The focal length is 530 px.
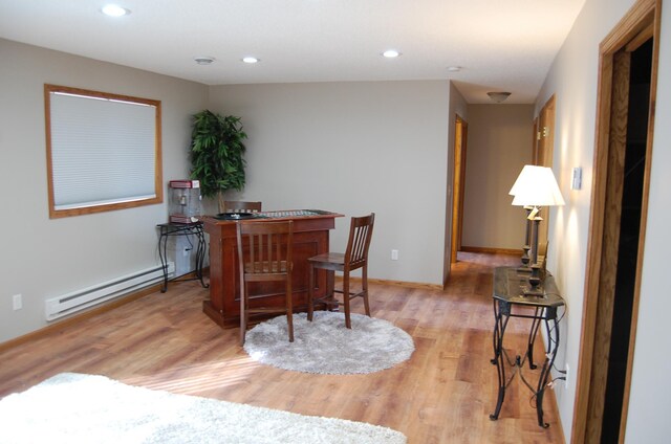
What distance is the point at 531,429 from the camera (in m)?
2.81

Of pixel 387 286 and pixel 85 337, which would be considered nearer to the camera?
pixel 85 337

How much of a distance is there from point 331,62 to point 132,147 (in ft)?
6.96

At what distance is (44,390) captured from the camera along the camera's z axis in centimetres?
318

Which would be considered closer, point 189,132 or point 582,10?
point 582,10

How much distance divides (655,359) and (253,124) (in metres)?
5.40

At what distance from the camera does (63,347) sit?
3.91 meters

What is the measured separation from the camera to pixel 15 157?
12.8ft

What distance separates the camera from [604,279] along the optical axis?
220cm

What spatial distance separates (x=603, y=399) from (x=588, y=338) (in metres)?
0.29

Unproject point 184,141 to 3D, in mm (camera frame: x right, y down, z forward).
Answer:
(-1676, -887, 5871)

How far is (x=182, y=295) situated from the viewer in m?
5.30

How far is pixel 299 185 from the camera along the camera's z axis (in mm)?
6102

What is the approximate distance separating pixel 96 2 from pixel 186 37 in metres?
0.84

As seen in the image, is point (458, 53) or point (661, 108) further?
point (458, 53)

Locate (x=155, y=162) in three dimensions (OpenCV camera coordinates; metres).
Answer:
(-1.85, -0.61, 5.46)

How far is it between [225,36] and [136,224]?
7.70ft

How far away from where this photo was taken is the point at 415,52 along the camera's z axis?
4109 millimetres

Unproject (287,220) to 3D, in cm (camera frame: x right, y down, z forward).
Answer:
(-39, -1, 430)

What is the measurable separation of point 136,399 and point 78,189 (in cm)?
223

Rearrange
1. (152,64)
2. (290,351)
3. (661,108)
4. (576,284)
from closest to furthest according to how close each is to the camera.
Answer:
(661,108) → (576,284) → (290,351) → (152,64)

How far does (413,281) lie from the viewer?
19.1 ft

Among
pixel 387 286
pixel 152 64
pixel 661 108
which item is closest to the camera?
pixel 661 108
